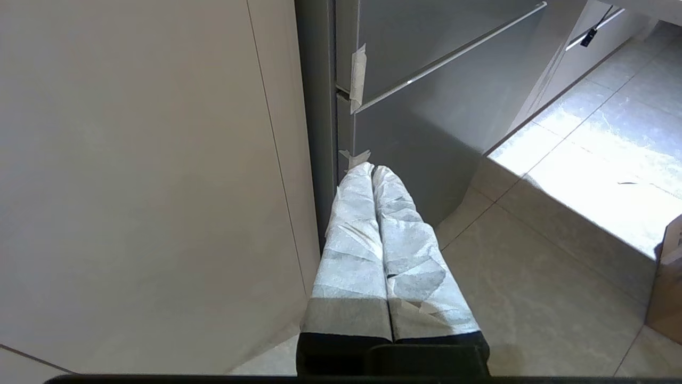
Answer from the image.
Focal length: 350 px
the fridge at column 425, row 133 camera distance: 73.5 cm
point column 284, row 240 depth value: 79.7 cm
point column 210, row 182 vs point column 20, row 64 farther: point column 210, row 182
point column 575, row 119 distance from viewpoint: 166.2 cm
